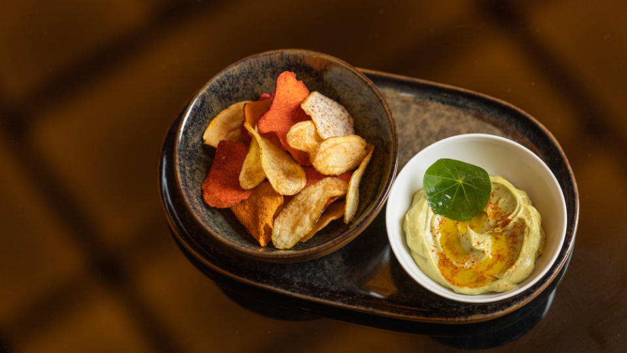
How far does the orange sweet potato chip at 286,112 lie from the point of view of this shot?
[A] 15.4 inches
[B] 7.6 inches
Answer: [A]
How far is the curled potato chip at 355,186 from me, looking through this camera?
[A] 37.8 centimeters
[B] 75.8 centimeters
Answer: [A]
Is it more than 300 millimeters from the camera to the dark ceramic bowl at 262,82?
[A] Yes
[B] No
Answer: [A]
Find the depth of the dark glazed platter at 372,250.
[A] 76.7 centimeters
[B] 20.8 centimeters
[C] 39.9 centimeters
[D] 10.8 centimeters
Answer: [C]
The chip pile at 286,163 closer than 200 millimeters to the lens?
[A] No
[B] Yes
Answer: [A]
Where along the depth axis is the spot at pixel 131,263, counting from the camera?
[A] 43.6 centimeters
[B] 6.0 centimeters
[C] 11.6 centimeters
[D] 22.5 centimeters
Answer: [A]
